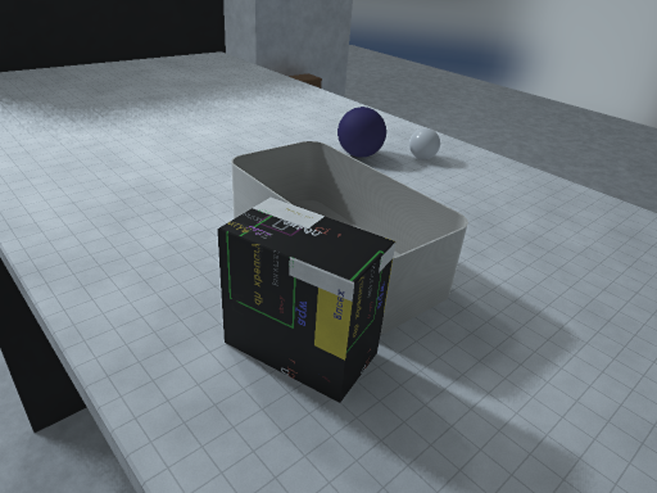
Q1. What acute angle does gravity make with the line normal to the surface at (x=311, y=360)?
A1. 90 degrees.

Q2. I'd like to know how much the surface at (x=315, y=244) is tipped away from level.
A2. 0 degrees.

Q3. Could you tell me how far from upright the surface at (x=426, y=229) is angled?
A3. 0 degrees.

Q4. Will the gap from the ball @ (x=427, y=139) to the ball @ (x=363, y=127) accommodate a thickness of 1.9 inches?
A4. No.

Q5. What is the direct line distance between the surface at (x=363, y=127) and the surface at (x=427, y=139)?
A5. 3.6 inches.

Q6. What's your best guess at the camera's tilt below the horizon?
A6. 32 degrees.

